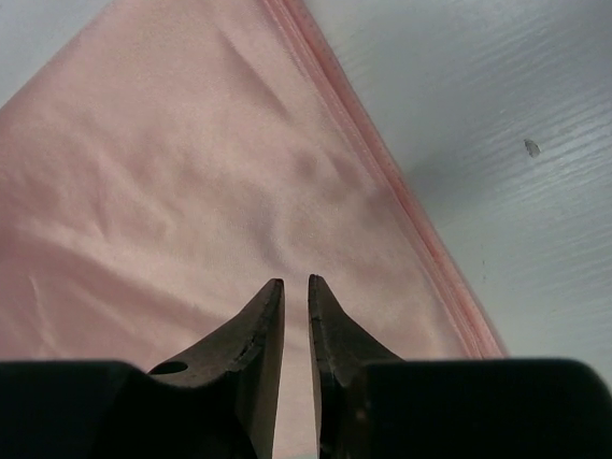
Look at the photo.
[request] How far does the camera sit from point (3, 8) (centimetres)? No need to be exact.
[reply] 19cm
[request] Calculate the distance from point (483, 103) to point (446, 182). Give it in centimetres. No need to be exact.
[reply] 3cm
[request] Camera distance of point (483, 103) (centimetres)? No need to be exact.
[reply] 16cm
